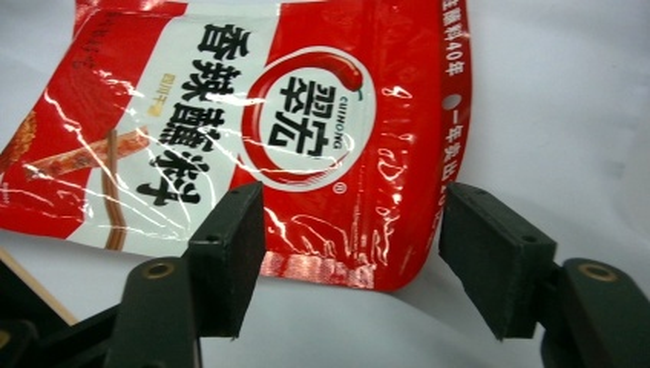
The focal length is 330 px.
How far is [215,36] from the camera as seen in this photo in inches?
7.19

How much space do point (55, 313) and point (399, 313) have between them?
0.136 meters

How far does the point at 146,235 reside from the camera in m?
0.134

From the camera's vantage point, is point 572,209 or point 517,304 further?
point 572,209

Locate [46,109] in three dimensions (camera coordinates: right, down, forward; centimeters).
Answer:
(-12.5, -3.3, 14.8)

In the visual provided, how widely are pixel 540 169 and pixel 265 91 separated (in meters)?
0.127

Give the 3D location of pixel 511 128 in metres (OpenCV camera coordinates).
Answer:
(0.081, -0.024, 0.143)

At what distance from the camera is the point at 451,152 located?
0.129 meters

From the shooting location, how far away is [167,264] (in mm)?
67

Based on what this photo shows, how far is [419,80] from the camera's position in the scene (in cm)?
15.0

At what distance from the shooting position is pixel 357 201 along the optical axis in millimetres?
130

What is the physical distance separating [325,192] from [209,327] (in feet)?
0.242

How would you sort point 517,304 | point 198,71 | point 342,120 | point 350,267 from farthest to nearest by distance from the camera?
point 198,71, point 342,120, point 350,267, point 517,304

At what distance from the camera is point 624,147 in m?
0.132

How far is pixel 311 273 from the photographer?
0.403 ft

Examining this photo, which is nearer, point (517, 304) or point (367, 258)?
point (517, 304)

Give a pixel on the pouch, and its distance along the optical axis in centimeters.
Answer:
(307, 115), 15.5 centimeters
